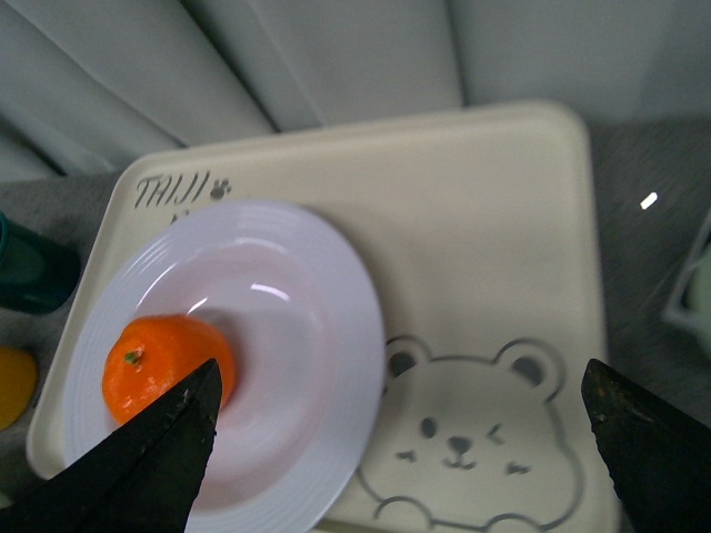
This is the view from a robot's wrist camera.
Suppose the photo fades out column by column, beginning on the right. Is the cream bear tray at (489, 222) gone before the middle of the picture? Format: JSON Answer: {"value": "yes"}
Suppose the gripper grabbed at its current spot and missed the orange at (150, 360); from the camera's view, was the orange at (150, 360) to the right or left of the miss? Format: JSON Answer: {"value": "left"}
